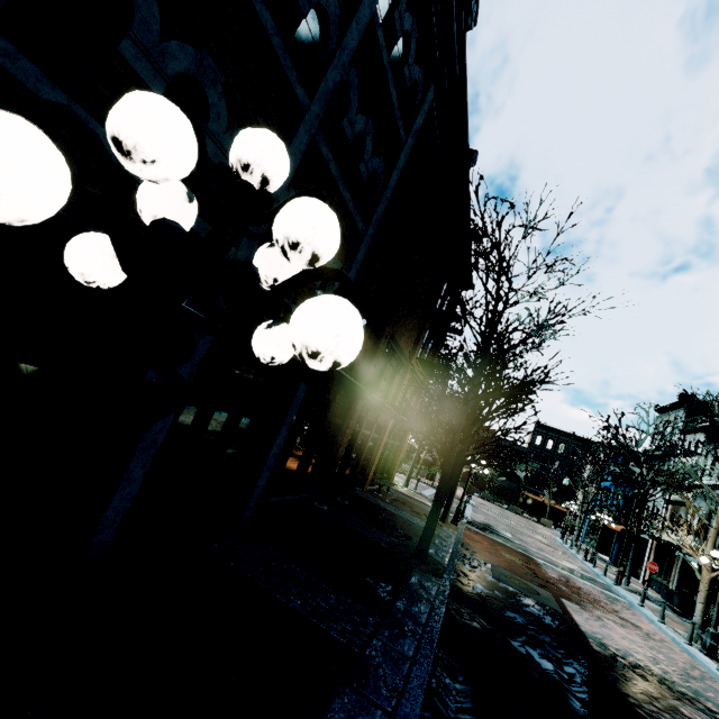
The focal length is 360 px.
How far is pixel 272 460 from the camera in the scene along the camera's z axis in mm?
7281

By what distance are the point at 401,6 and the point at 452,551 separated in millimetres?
14360

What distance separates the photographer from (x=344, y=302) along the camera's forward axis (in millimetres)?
1132

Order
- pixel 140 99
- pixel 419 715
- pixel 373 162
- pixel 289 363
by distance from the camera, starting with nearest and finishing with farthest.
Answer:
1. pixel 140 99
2. pixel 419 715
3. pixel 289 363
4. pixel 373 162

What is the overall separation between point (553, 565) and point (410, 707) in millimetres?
18358

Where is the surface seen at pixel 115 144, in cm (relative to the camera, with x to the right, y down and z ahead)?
(-71, -63, 105)

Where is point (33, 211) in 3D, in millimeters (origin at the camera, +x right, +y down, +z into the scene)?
(-780, -353, 859)

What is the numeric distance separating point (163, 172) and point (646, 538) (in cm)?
3699

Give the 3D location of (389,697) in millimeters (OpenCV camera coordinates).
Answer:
(342, 3881, 4133)

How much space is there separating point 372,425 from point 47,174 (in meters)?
15.2

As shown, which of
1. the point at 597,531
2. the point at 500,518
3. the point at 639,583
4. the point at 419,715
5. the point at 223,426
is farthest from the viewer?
the point at 597,531

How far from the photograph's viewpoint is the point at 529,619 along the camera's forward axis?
907cm

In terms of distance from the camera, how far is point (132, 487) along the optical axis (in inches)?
176

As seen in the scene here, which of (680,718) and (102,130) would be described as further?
(680,718)

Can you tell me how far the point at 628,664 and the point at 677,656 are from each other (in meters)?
4.59

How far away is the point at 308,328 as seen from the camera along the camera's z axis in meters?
1.08

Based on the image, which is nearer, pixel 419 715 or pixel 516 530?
pixel 419 715

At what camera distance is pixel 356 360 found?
40.0 feet

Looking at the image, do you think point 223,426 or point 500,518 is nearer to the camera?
point 223,426

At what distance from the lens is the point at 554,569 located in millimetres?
17656

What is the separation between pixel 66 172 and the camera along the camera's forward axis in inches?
35.6

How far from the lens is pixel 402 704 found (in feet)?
13.4

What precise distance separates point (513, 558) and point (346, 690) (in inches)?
583
